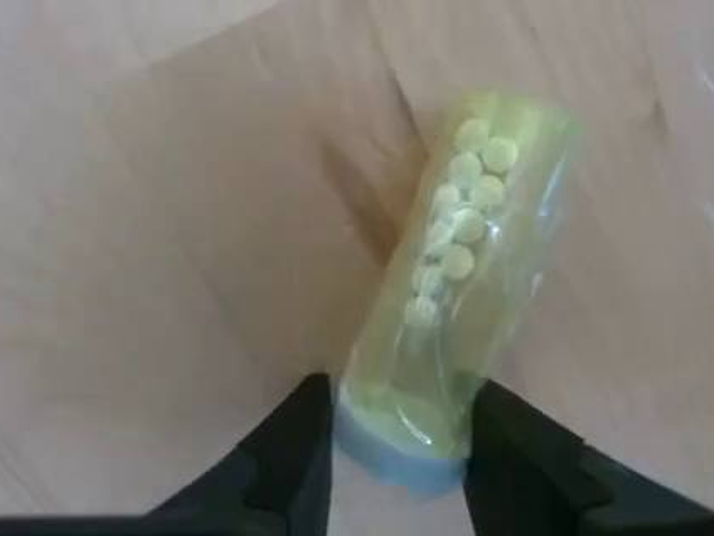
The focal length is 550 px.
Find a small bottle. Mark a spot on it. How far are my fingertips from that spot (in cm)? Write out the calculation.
Where the fingertips would meet: at (406, 393), depth ≈ 10.9 cm
Small bottle: at (463, 289), depth ≈ 9.7 cm
Forward = object depth - fingertip depth = 9.7 - 10.9 = -1.2 cm
Right of the fingertips ≈ 0.9 cm
Down from the fingertips ≈ -2.0 cm
Distance = sqrt(forward^2 + right^2 + down^2) = sqrt((-1.2)^2 + 0.9^2 + (-2.0)^2) = 2.5 cm
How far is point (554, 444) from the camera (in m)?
0.075
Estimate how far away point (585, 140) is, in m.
0.103
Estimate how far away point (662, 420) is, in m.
0.122
